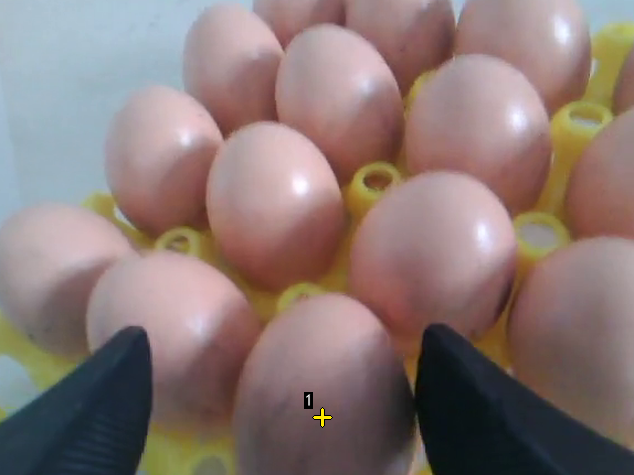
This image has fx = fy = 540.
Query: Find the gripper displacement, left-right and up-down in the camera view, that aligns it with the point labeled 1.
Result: 0.7 centimeters to the right and 0.2 centimeters down, then it's aligned.
